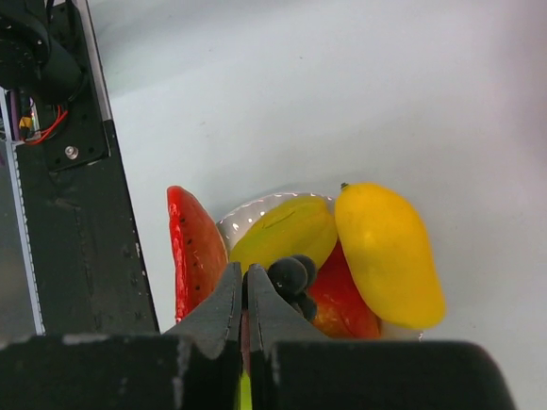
What's the biggest dimension of the yellow fruit at (384, 239)? Use centimeters.
Answer: roughly 11.0 centimeters
Would you say the yellow fruit at (384, 239) is wider than 13 centimeters?
Answer: no
Tell me: the bowl at (236, 223) or the yellow fruit at (384, 239), which is nearer the camera?
Answer: the yellow fruit
